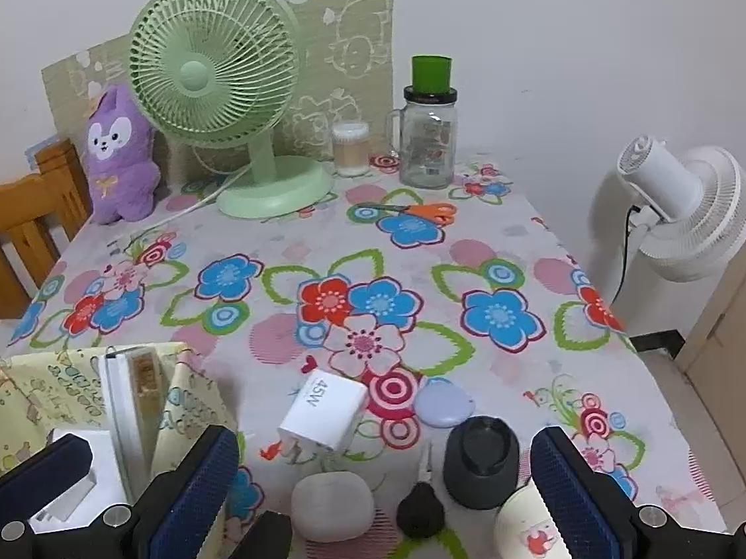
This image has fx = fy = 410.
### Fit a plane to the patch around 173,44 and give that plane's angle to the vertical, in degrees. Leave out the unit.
10

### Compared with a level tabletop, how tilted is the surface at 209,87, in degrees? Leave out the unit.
79

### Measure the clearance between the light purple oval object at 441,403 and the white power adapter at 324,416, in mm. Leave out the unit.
38

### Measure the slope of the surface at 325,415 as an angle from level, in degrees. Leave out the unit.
1

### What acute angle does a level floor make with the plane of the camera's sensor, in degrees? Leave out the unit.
51

